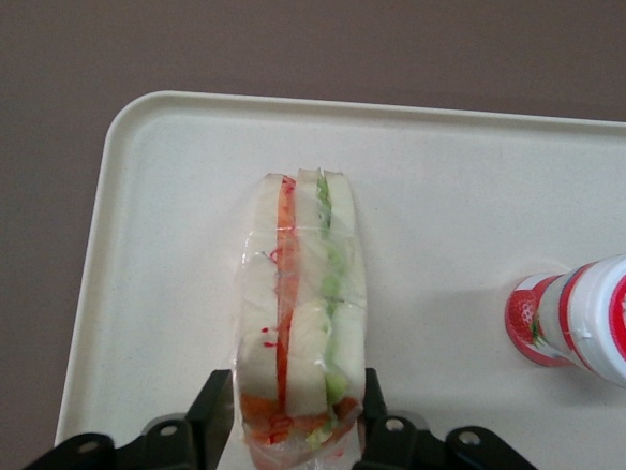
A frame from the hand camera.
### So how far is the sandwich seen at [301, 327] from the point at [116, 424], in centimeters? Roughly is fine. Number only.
15

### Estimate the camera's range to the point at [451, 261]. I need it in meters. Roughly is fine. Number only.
0.24

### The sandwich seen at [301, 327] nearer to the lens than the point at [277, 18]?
Yes.

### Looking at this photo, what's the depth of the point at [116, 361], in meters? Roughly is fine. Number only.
0.22

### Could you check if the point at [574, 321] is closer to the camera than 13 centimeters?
No.

